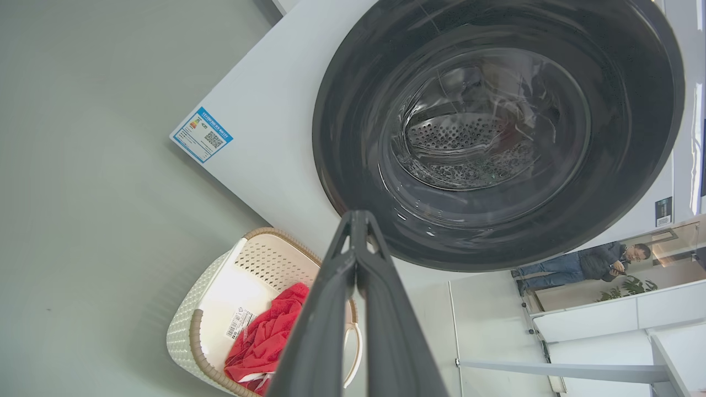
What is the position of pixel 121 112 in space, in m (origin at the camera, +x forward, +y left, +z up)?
(0.441, 0.388, 0.133)

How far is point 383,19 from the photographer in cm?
28.2

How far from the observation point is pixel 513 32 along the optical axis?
10.97 inches

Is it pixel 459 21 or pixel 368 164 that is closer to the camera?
pixel 459 21

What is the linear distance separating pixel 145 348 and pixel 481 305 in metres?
1.796

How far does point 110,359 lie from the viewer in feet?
1.062

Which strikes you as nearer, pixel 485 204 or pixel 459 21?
pixel 459 21

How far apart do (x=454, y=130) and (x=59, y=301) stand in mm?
566

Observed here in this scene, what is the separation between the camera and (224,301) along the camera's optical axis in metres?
0.460

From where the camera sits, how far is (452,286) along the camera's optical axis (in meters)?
1.394

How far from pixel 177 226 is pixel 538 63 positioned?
56.7 centimetres

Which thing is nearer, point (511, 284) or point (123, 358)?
point (123, 358)

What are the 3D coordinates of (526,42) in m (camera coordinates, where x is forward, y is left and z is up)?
(0.285, -0.189, 0.162)

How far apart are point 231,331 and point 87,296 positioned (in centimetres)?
20.5

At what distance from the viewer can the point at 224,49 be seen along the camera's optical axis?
68.5cm

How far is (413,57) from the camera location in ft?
1.013

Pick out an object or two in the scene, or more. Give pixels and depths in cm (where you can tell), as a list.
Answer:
- sticker (239, 323): 46.1 cm
- person (585, 264)

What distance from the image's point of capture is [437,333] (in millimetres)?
1075
